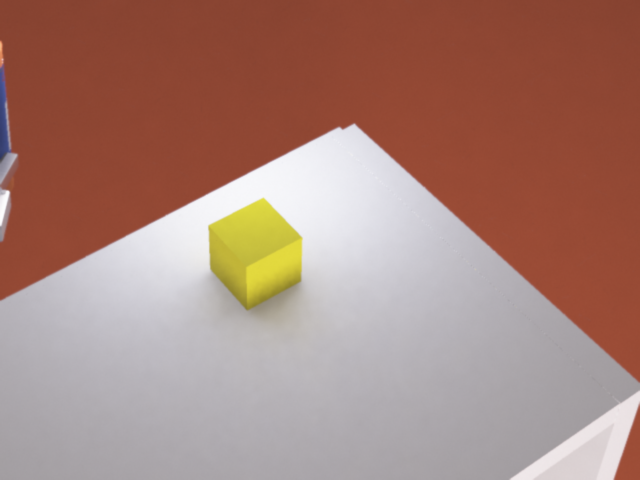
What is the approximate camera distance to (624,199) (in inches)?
103.98

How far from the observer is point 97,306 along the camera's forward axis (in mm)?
765

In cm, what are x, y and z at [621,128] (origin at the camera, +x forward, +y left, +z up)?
(276.9, -58.7, 21.7)

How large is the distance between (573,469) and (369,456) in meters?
0.153

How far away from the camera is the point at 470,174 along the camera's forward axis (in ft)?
8.768

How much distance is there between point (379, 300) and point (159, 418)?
0.139m

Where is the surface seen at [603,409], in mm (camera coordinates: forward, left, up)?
(730, -145, -87)

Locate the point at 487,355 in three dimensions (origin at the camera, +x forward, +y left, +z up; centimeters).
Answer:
(75.1, -8.8, -6.1)

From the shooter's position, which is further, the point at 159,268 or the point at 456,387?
the point at 159,268

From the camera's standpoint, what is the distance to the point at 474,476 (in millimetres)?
701

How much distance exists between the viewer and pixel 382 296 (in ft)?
2.544

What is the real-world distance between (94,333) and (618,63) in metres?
2.300

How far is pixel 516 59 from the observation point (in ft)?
9.500

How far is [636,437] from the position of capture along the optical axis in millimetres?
2288

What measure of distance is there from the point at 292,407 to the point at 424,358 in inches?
3.01

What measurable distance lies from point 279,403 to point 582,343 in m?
0.166

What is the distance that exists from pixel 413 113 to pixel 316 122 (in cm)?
19.2

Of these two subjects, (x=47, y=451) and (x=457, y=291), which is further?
(x=457, y=291)

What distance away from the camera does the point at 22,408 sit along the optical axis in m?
0.719

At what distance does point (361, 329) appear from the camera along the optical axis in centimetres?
76.0
